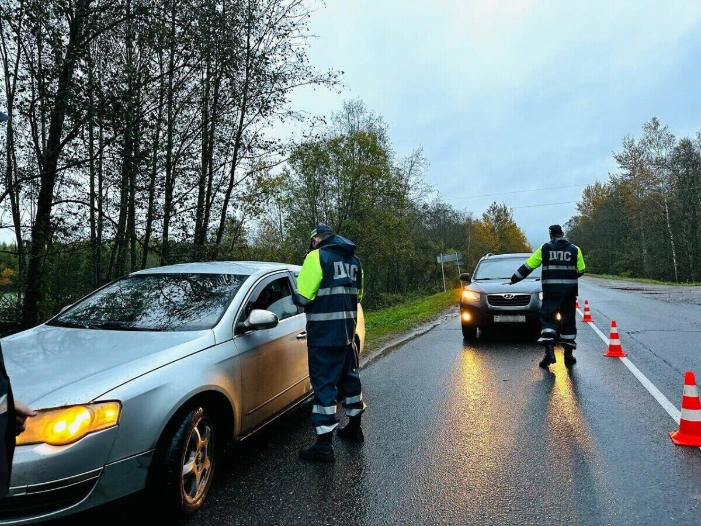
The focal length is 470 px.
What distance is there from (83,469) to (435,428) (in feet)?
9.79

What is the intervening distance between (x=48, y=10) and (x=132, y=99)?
1.70m

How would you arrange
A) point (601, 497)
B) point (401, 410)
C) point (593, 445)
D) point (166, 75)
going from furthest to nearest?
point (166, 75) → point (401, 410) → point (593, 445) → point (601, 497)

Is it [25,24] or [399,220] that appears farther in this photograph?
[399,220]

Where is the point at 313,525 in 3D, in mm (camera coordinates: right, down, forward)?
(-220, 1552, 2771)

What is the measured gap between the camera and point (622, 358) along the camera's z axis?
7.03m

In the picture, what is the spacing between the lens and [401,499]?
3.04 metres

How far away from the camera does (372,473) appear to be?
3.45m

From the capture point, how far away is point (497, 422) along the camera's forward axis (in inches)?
176

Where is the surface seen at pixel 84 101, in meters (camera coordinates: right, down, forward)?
(-4.34, -2.63, 7.62)

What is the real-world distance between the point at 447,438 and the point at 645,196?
47.7 meters

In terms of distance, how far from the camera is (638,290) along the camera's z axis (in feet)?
75.5

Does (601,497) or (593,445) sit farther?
(593,445)

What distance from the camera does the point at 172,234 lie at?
35.7 feet

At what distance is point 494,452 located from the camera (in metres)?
3.76

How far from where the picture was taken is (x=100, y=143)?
27.2ft

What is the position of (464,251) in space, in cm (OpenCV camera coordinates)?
(1389, -138, 5688)

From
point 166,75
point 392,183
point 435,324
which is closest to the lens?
point 166,75

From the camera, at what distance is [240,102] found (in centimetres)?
1087

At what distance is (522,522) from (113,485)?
2.28 metres

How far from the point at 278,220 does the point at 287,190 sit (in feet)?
13.8

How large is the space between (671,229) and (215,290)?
50.5 meters

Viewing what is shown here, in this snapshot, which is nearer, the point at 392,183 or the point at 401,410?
the point at 401,410
